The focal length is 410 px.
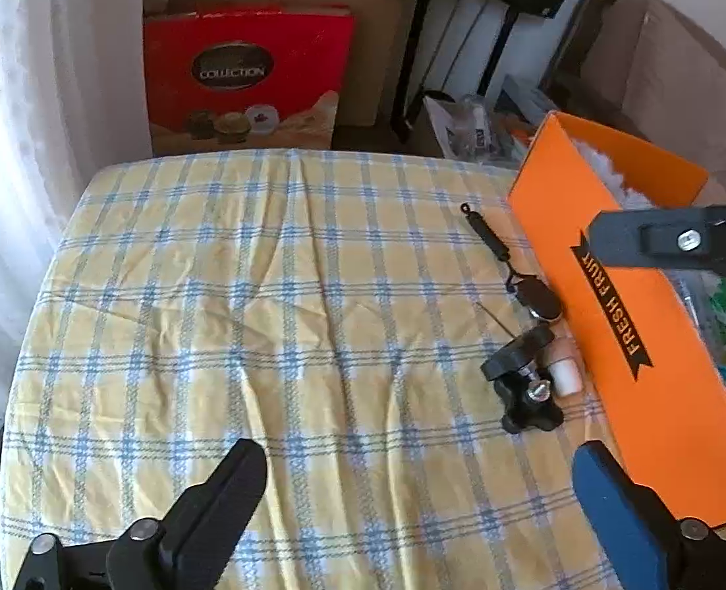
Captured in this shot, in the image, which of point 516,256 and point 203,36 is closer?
point 516,256

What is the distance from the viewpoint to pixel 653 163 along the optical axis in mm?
280

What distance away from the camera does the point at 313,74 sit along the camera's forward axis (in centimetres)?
49.2

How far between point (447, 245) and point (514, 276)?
50mm

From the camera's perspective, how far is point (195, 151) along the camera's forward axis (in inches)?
21.27

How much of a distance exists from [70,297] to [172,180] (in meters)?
0.115

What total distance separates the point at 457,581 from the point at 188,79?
58.6cm

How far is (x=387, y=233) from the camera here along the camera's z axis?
0.267 meters

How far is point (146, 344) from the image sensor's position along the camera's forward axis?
0.191 m

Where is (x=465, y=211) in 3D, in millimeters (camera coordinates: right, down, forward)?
(73, -61, 285)

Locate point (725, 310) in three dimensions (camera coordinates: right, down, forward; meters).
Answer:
(0.282, 0.002, 0.226)

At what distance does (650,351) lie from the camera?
16.6 cm

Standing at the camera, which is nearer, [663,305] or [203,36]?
[663,305]

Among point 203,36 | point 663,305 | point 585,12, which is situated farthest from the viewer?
point 585,12

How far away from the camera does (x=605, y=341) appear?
20.3cm

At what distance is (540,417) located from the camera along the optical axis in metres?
0.187

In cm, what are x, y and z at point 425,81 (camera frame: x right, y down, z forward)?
(13.4, -51.9, 87.8)

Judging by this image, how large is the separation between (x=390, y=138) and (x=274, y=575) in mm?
656

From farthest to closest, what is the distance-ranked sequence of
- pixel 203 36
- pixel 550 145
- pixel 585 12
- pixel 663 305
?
pixel 585 12, pixel 203 36, pixel 550 145, pixel 663 305

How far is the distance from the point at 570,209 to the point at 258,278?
195mm

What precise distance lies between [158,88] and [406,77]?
50.3 centimetres

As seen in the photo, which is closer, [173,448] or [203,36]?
[173,448]

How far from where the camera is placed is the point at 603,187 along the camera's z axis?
19.6cm
